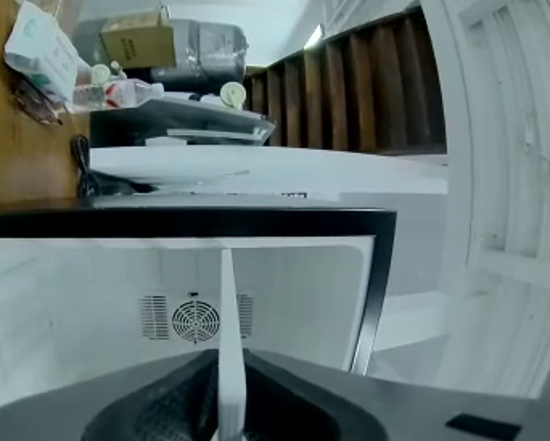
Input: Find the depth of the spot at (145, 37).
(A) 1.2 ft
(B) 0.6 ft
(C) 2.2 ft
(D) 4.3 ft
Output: (D) 4.3 ft
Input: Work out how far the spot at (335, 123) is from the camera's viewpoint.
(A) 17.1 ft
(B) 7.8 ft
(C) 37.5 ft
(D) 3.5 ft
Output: (B) 7.8 ft
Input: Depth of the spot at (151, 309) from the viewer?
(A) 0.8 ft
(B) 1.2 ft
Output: (B) 1.2 ft
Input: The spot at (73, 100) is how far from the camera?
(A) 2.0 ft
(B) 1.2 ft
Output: (B) 1.2 ft
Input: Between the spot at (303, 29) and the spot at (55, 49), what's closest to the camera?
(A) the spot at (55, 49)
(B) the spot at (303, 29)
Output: (A) the spot at (55, 49)
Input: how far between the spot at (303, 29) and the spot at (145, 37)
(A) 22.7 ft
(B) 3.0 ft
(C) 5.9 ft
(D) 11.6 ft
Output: (D) 11.6 ft
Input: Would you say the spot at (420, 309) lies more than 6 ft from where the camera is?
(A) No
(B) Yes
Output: (A) No
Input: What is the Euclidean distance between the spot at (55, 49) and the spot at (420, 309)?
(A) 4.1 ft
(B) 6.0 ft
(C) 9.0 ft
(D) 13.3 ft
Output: (B) 6.0 ft
